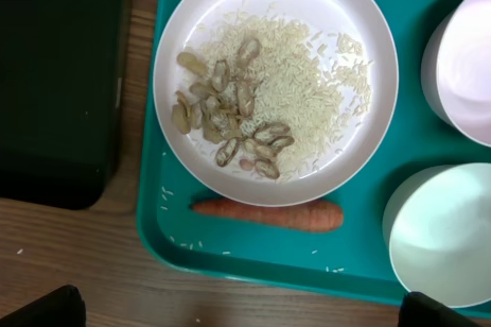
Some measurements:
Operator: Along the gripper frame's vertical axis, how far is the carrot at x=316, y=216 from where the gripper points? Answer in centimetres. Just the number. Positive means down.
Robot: 7.6
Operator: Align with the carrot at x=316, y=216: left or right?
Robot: right
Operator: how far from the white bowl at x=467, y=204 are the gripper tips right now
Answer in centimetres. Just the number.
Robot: 28.9
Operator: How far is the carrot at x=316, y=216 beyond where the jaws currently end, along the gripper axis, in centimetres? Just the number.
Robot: 17.2
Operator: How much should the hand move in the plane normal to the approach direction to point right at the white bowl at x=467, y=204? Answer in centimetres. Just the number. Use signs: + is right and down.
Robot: 19.9, 7.8
